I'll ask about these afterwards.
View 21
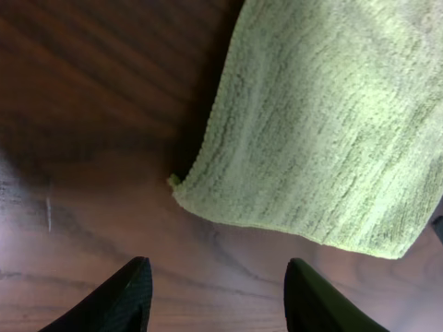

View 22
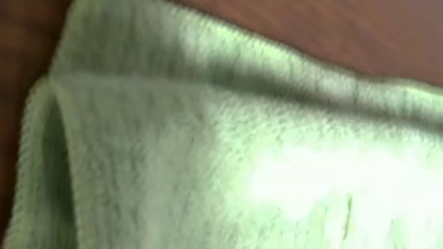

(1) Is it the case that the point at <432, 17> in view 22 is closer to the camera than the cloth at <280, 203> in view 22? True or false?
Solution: False
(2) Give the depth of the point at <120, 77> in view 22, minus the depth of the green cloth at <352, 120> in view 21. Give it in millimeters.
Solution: -36
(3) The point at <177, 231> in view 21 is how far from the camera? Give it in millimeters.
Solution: 149
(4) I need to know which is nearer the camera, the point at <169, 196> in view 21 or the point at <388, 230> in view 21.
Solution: point at <169, 196> in view 21
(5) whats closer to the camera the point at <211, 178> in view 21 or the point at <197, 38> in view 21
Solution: point at <197, 38> in view 21
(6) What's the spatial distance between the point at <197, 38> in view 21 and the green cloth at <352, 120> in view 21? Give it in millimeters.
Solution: 113
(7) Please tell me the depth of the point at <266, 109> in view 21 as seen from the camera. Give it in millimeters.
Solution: 140
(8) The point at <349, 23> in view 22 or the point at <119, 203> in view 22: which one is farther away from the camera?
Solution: point at <349, 23> in view 22
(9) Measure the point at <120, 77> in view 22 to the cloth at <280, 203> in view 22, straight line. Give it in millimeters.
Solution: 81
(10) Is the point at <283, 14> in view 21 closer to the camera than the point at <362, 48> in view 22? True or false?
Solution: True
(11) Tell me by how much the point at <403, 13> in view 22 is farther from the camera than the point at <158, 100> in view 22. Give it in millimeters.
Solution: 117
